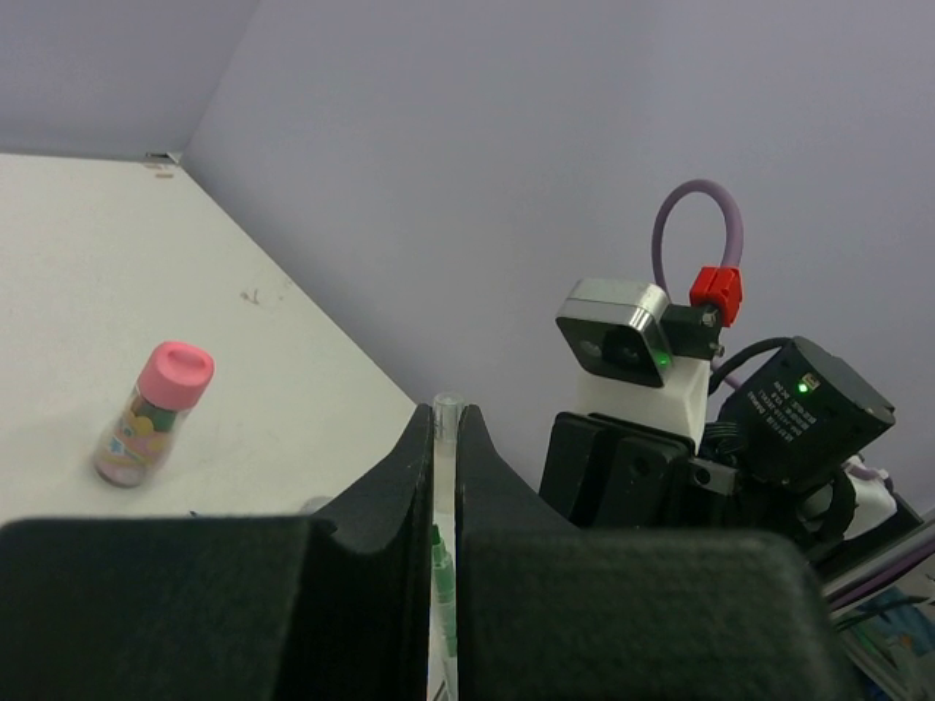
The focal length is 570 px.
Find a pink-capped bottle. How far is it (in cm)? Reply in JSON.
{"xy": [135, 446], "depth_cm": 41.0}
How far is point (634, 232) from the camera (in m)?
0.665
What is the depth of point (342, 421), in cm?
65.1
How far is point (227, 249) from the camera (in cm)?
74.4
